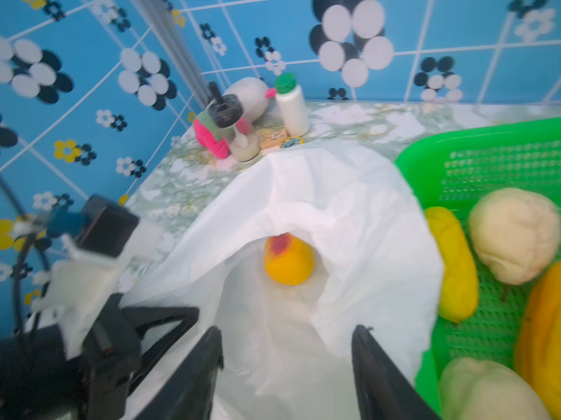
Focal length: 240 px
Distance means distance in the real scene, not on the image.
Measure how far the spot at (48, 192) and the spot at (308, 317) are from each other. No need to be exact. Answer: Around 0.59m, point to point.
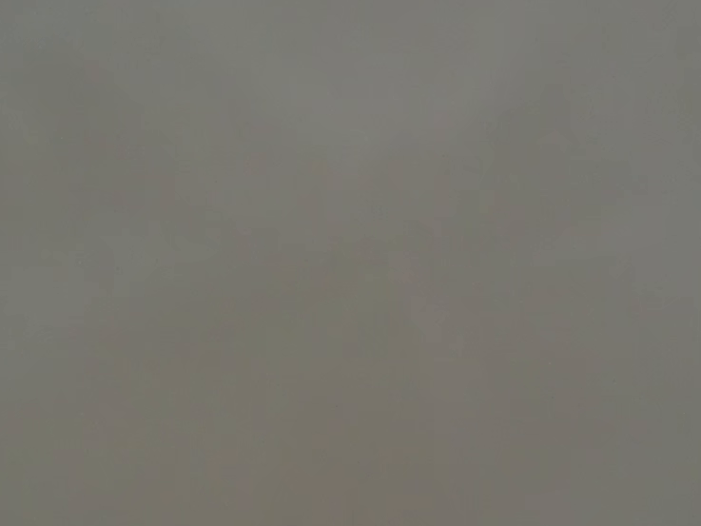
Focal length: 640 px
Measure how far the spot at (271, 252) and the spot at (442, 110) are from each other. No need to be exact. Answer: Around 0.06m, point to point.
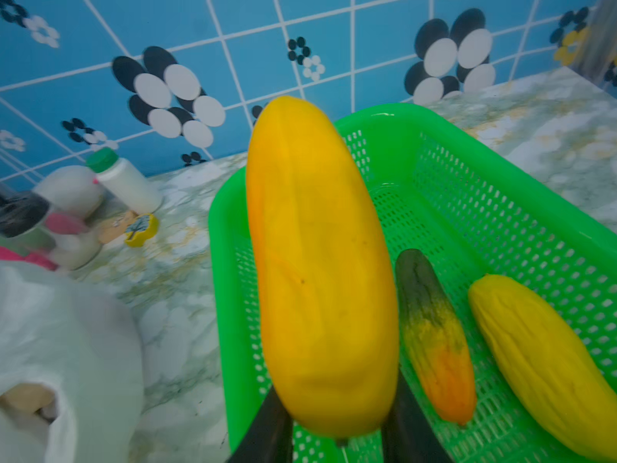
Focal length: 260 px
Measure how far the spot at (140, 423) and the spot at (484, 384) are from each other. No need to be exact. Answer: Around 0.32m, point to point.
